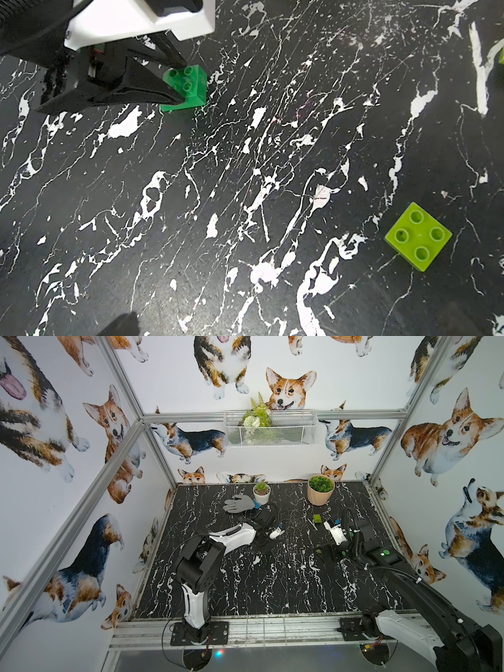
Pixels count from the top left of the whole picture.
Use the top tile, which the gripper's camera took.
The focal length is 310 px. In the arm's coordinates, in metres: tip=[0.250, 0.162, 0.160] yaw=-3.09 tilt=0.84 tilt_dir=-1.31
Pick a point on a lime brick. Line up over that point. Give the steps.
Lime brick: at (419, 236)
Where the gripper would land: (342, 297)
Offset right in the picture ~ 0.056 m
Offset up in the picture ~ 0.038 m
Picture right, in the arm's axes = (cos(yaw), sin(yaw)) = (cos(-3.09), sin(-3.09)) = (-0.999, -0.052)
Picture up, in the arm's axes = (-sin(yaw), cos(yaw)) = (0.052, -0.999)
Move = offset right * picture right + offset up * picture up = 0.056 * (-0.999, -0.052) + 0.038 * (0.052, -0.999) = (-0.054, -0.041) m
Target = tip + move = (0.250, 0.162) + (-0.054, -0.041) = (0.196, 0.121) m
Length of the move = sqrt((-0.054)**2 + (-0.041)**2) = 0.068 m
Lined up before the move (within 0.02 m)? 0.068 >= 0.02, so no
